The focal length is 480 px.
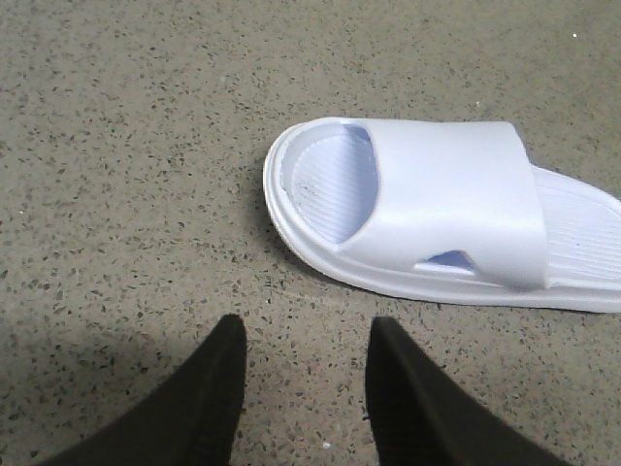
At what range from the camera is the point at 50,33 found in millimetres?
246

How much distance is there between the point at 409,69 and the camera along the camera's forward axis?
33.7cm

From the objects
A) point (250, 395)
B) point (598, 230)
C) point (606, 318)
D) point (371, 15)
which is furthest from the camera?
point (371, 15)

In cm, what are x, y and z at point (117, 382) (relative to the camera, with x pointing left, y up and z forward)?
(7.1, -6.2, 17.7)

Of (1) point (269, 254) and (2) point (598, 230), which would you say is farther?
(2) point (598, 230)

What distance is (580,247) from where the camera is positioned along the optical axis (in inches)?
9.75

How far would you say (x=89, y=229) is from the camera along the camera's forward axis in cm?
20.2

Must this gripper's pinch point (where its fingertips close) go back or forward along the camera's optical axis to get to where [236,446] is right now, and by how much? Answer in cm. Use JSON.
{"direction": "forward", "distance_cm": 6.4}

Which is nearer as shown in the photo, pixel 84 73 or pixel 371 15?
pixel 84 73

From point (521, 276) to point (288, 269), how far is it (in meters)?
0.109

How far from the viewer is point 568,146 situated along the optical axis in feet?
1.169

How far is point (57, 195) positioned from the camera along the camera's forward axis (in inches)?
8.05

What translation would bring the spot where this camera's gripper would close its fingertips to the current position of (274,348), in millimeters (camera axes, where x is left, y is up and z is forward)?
(15, -24, 87)

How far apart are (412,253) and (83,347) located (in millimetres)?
136

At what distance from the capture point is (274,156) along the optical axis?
0.216 meters

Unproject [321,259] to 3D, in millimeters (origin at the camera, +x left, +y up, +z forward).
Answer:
(-5, -20, 209)

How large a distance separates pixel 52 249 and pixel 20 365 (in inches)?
1.79

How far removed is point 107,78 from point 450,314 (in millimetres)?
211

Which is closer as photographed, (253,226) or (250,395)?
(250,395)

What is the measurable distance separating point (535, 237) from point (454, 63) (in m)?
0.188

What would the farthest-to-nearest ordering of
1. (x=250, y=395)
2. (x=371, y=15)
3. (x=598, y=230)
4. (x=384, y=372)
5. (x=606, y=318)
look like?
1. (x=371, y=15)
2. (x=606, y=318)
3. (x=598, y=230)
4. (x=250, y=395)
5. (x=384, y=372)

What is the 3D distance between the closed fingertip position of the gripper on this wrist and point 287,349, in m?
0.093

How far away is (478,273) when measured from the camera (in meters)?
0.222

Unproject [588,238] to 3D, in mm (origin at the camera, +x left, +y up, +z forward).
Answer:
(-143, -13, 250)

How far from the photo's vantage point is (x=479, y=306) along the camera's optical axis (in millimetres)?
254

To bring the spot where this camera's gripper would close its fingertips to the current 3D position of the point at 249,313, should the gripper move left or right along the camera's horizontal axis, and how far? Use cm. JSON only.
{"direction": "left", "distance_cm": 2.6}

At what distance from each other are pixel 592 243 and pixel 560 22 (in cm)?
30.1
